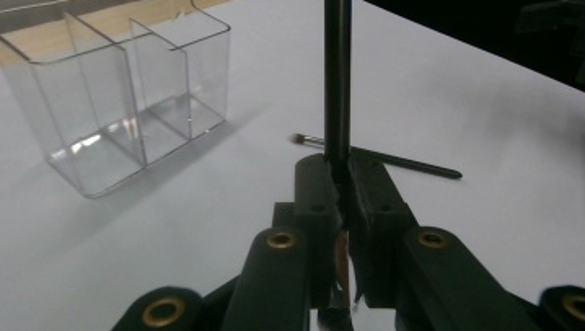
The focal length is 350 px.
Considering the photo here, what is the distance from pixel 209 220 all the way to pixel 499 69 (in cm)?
45.3

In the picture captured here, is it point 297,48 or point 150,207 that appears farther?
point 297,48

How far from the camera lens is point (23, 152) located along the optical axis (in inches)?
9.99

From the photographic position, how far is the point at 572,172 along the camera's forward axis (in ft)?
1.121

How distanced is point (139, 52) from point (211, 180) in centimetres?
10.1

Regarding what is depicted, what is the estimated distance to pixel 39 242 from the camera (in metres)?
0.211

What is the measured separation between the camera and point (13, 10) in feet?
0.631

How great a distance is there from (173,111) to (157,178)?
5.0 centimetres

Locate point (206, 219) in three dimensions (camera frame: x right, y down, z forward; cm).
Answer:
(-5.8, 3.6, 24.0)

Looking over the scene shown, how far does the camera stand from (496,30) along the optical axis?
925mm

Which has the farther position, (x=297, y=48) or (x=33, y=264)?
(x=297, y=48)

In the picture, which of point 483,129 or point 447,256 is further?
point 483,129

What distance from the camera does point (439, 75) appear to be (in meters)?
0.437

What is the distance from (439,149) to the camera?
335 mm

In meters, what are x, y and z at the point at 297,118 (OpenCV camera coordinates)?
(0.005, -0.044, 0.332)

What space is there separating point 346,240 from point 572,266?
0.878ft

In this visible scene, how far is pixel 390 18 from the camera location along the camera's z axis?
1.780 feet

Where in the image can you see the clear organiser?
[113,88]
